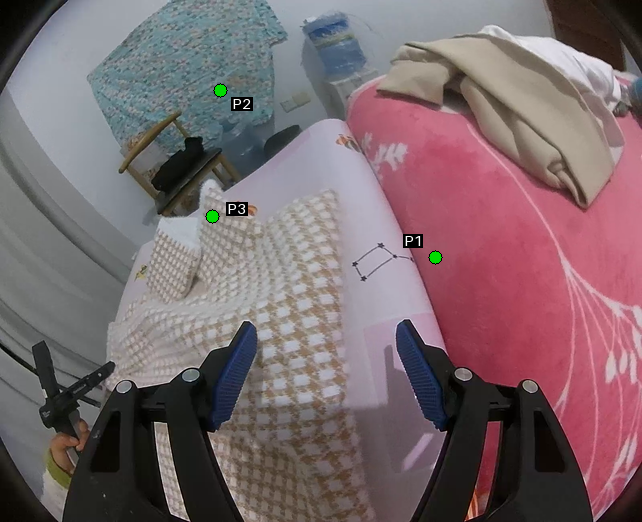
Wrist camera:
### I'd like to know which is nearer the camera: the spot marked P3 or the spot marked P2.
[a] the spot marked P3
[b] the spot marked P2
[a] the spot marked P3

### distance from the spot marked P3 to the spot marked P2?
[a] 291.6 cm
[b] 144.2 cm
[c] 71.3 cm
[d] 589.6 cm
[b] 144.2 cm

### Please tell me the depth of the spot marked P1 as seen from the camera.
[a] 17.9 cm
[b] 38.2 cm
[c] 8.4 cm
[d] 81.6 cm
[a] 17.9 cm

